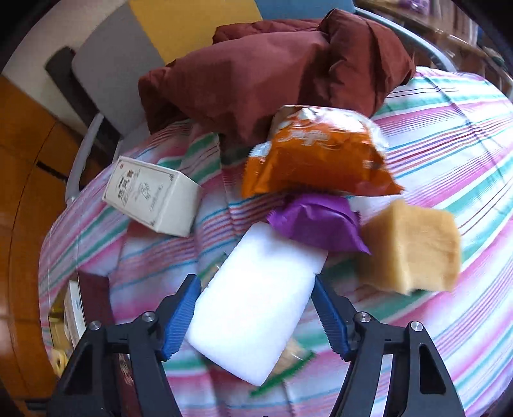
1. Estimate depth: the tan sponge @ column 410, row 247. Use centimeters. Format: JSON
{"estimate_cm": 8.9}
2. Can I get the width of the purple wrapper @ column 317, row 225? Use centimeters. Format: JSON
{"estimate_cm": 3.6}
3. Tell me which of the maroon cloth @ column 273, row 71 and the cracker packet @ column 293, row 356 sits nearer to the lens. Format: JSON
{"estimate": "cracker packet"}
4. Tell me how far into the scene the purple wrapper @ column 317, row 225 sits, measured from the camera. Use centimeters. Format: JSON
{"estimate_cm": 11.8}
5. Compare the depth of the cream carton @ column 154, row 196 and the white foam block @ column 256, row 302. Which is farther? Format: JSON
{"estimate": "cream carton"}
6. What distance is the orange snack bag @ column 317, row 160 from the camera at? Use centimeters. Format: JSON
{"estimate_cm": 12.0}
